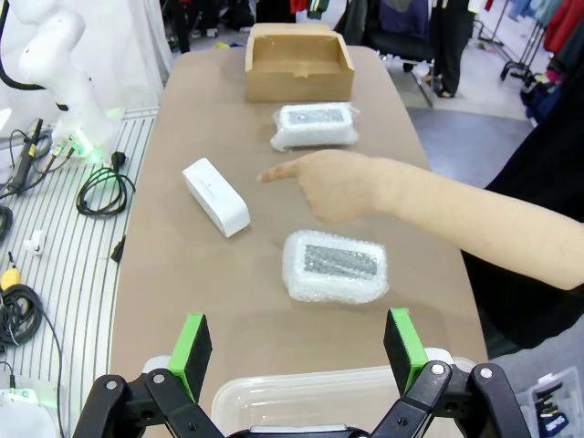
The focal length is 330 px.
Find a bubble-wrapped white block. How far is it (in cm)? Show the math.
Pixel: (325, 266)
Opposite edges: (283, 265), (386, 269)
Apparent span = √((386 − 283)² + (269 − 265)²) = 103 px
Physical span ≈ 15.0 cm
Distance from the camera = focal length × physical span ÷ apparent span = 330 × 15.0 ÷ 103 = 48.1 cm
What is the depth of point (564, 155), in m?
0.371
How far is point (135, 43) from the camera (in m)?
1.518
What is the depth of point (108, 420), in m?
0.080
